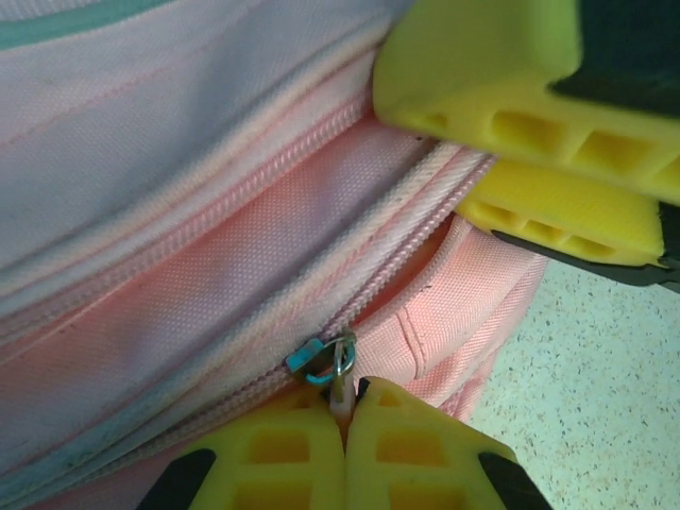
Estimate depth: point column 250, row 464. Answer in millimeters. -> I'd say 61 mm.
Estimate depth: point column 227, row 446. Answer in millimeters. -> Point column 227, row 446 sits about 64 mm away.
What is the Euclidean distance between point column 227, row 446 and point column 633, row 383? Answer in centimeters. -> Best guess: 32.5 cm.
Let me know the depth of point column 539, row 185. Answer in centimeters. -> 8.8 cm, roughly.
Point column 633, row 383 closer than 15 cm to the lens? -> No
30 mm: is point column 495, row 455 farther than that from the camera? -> Yes
